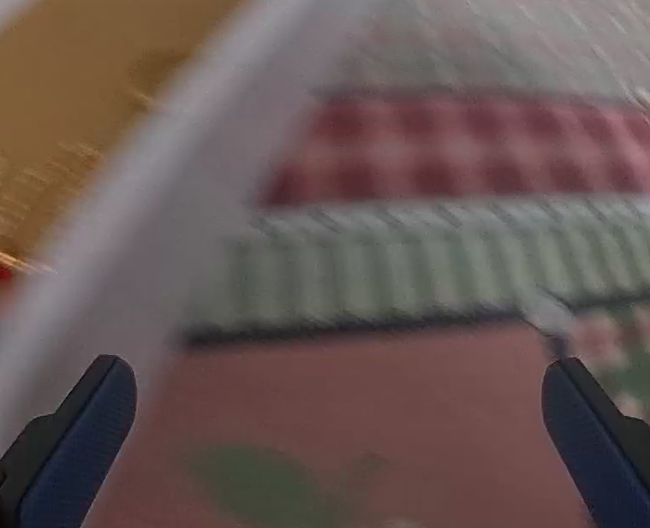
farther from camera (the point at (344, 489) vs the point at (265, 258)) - the point at (265, 258)
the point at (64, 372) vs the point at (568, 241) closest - the point at (64, 372)
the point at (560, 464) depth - 0.22 metres
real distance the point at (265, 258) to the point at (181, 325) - 0.06 metres
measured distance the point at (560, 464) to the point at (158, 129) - 0.22 metres
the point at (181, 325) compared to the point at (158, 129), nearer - the point at (158, 129)
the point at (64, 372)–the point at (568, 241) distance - 0.26 metres
